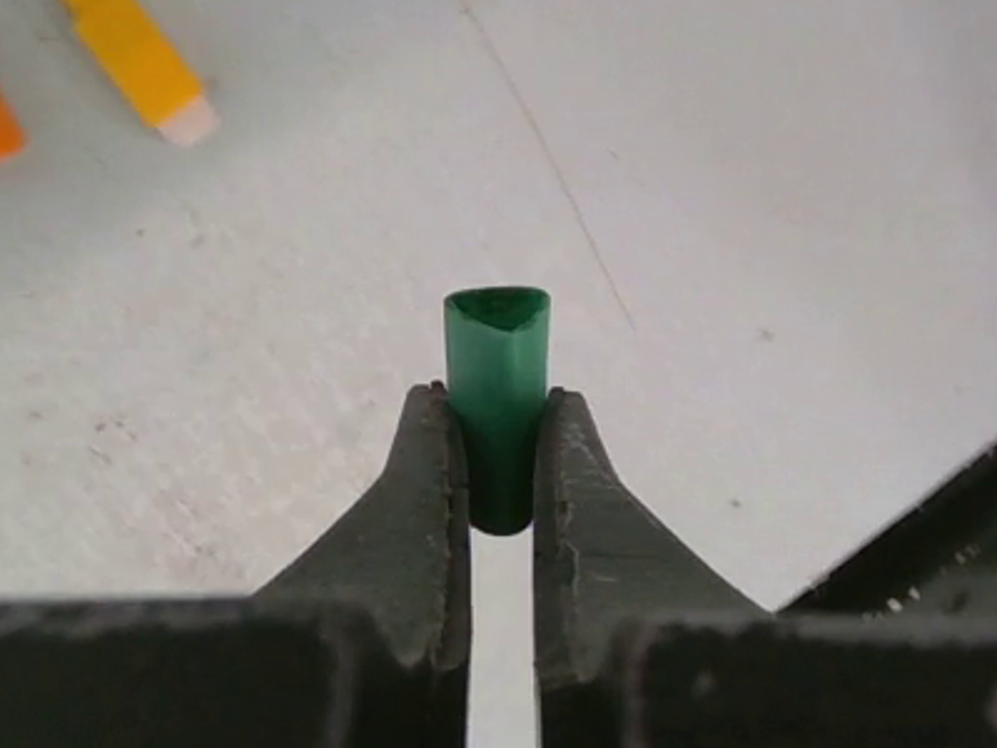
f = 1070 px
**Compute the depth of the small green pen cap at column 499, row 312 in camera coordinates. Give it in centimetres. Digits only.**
12.7

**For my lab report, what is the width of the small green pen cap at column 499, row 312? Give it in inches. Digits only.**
0.4

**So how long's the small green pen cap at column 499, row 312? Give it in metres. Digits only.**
0.032

